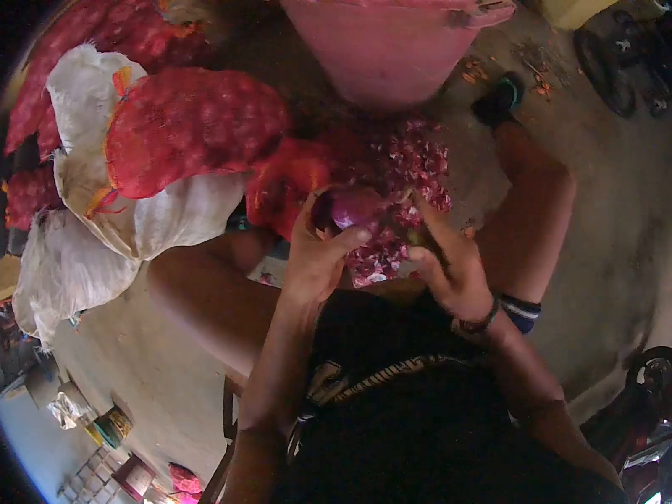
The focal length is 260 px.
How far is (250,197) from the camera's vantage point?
628 millimetres

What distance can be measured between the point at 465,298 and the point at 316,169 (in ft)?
1.296

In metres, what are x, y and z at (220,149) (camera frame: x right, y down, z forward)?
(-0.238, -0.208, 0.461)

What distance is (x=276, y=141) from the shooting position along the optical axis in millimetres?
569

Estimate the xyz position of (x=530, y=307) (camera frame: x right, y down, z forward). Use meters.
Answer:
(0.314, 0.090, 0.327)

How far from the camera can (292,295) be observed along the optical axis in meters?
0.293

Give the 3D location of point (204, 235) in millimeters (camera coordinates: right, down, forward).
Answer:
(-404, -53, 722)

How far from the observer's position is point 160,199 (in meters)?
0.496

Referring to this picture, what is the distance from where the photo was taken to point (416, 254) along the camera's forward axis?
0.798 feet

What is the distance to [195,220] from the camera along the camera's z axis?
0.651 meters

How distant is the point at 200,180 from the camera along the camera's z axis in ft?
1.962

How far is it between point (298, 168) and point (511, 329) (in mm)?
457

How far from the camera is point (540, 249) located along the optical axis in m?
0.382

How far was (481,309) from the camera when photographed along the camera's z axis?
0.240m

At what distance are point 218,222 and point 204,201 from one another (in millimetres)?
111
